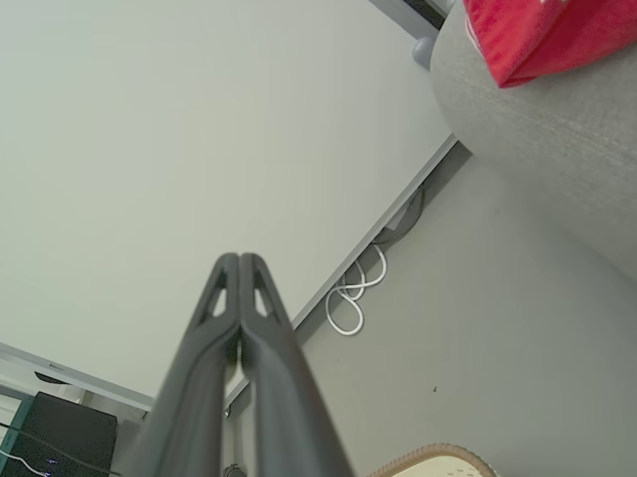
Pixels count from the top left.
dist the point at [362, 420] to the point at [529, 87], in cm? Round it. 61 cm
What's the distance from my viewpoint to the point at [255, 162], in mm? 703 mm
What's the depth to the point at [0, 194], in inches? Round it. 24 in
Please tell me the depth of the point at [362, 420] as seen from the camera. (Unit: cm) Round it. 72 cm
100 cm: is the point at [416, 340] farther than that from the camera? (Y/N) N
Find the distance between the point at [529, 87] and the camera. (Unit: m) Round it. 0.29 m
